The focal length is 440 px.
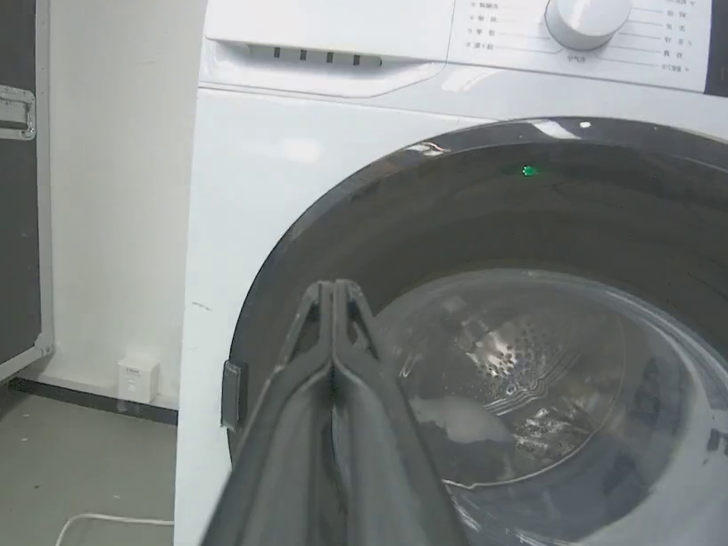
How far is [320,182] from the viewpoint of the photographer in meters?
0.370

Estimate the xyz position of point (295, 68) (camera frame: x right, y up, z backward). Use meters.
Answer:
(-0.057, 0.169, -0.355)

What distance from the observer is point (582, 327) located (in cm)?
40.3

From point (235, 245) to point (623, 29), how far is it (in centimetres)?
35.9

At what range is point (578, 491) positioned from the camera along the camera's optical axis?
441 mm

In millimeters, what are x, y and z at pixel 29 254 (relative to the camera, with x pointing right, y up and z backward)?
(-758, 41, -934)

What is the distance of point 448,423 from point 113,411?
100.4 centimetres

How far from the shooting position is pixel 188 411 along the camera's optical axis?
42.2 centimetres

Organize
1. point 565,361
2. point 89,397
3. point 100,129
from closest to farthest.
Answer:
point 565,361, point 100,129, point 89,397

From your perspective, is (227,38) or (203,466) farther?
(203,466)

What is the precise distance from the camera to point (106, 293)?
1019 millimetres

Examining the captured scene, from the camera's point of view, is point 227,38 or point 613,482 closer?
point 227,38

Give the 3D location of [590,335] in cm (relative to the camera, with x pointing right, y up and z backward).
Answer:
(20.5, -5.7, -40.6)

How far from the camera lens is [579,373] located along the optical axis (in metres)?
0.422

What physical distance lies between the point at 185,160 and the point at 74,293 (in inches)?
17.76

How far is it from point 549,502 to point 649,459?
0.103m

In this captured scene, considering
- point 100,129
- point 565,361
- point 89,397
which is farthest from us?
point 89,397

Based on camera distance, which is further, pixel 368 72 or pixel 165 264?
pixel 165 264

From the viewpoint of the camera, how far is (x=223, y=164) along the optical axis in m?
0.372

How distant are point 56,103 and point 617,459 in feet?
3.890

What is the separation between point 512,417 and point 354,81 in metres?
0.349

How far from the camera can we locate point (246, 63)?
356 millimetres

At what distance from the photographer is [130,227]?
97.2 centimetres
